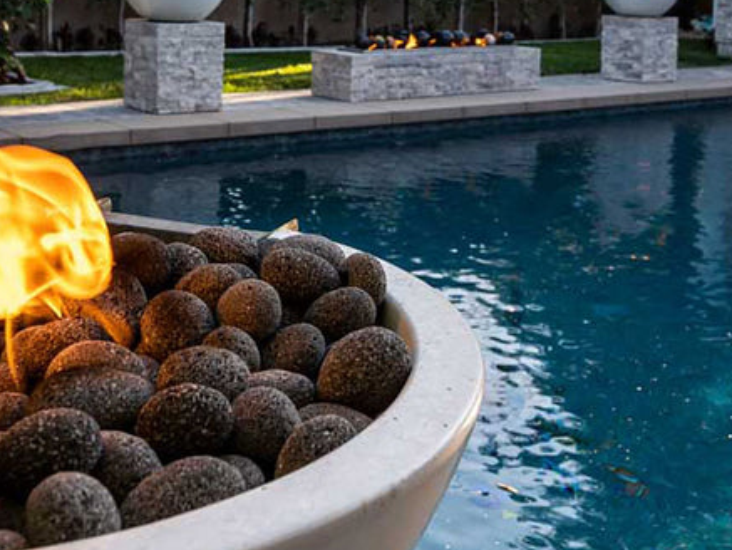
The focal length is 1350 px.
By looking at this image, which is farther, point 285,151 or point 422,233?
point 285,151

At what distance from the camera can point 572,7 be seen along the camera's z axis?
16.7 metres

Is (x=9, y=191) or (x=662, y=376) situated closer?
(x=9, y=191)

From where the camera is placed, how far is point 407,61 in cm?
1014

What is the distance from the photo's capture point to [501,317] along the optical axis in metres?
4.91

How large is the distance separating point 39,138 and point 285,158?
146 centimetres

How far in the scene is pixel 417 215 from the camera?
22.0ft

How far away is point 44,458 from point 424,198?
5.62 metres

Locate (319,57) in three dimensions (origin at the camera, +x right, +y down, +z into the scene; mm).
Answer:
(-348, -1627, 10055)

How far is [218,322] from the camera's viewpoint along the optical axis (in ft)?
7.26

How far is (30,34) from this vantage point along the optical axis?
12945 mm

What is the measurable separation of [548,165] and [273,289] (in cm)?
621

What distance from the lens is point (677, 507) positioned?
3.33m

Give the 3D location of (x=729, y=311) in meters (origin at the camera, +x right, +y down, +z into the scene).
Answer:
(1.37, 0.13, 5.04)

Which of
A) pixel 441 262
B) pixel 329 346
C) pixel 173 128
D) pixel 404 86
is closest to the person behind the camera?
pixel 329 346

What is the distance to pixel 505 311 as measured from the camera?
5000 millimetres

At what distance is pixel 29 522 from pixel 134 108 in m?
7.74

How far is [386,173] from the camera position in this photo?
788 centimetres

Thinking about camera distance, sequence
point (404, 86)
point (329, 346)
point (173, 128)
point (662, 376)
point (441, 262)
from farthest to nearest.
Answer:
point (404, 86), point (173, 128), point (441, 262), point (662, 376), point (329, 346)

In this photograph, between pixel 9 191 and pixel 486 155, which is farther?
pixel 486 155

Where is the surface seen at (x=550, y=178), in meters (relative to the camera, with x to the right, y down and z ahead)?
(1.07, -0.56, 7.79)

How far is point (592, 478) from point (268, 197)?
12.8 ft

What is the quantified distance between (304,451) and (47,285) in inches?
26.0
